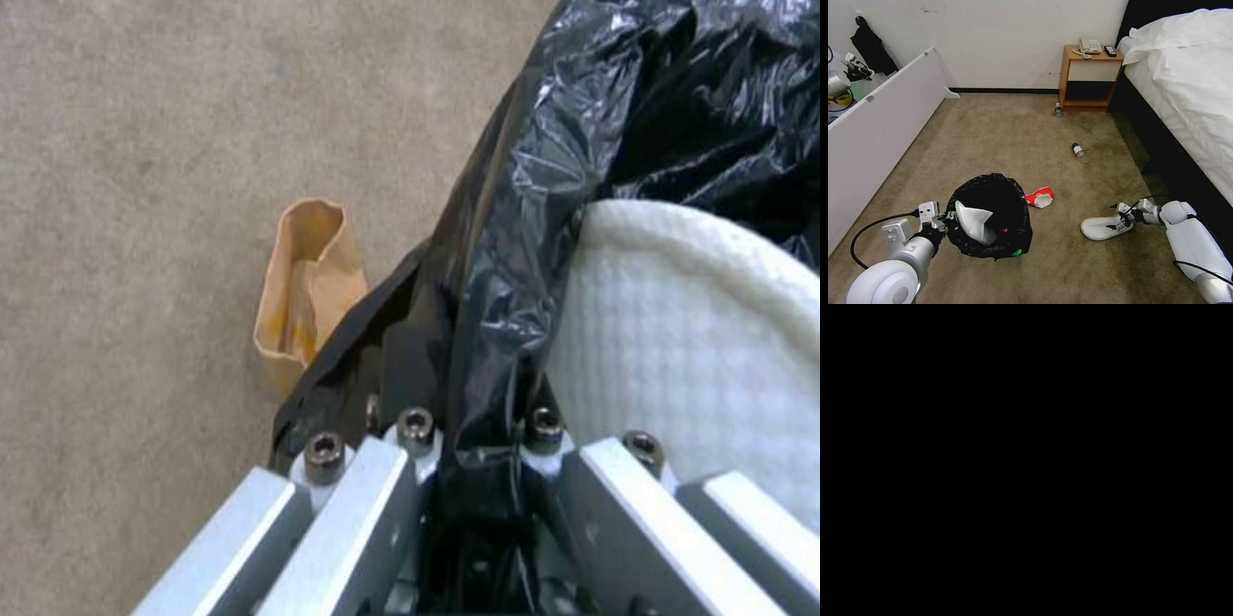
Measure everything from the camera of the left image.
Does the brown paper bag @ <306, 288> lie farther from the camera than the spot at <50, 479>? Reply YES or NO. YES
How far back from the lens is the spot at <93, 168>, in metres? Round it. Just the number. 0.53
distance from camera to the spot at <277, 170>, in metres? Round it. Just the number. 0.60
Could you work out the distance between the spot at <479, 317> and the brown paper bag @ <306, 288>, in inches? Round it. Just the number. 17
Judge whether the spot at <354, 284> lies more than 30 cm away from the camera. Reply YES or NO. YES
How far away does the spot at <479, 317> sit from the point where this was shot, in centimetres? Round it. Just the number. 10
